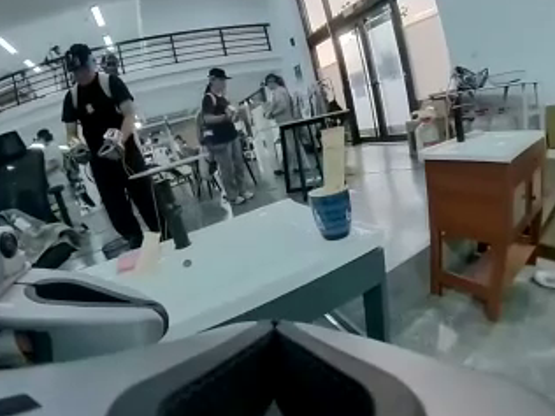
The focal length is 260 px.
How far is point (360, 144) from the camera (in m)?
4.946
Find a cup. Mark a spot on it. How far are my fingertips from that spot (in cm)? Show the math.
Where the fingertips would meet: at (265, 321), depth ≈ 10.7 cm
Cup: at (329, 206), depth ≈ 46.8 cm
Forward = object depth − fingertip depth = 46.8 − 10.7 = 36.1 cm
Right of the fingertips ≈ 9.2 cm
Down from the fingertips ≈ -3.5 cm
Distance = √(forward² + right² + down²) = √(36.1² + 9.2² + (-3.5)²) = 37.4 cm
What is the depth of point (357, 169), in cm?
325.3
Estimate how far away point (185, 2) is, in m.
5.507
